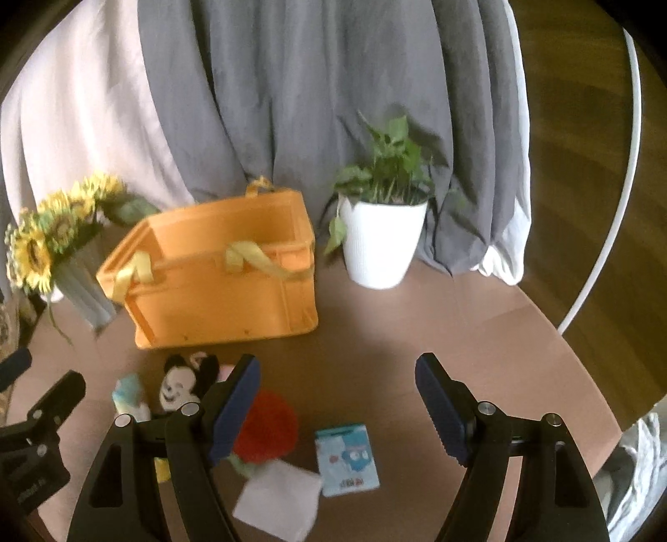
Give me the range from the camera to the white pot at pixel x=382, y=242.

Its depth is about 359 millimeters.

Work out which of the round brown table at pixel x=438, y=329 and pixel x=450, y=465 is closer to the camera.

Should be pixel x=450, y=465.

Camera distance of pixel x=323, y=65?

281 millimeters, roughly.

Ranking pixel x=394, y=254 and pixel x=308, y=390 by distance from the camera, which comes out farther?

Pixel x=394, y=254, it's more distant.

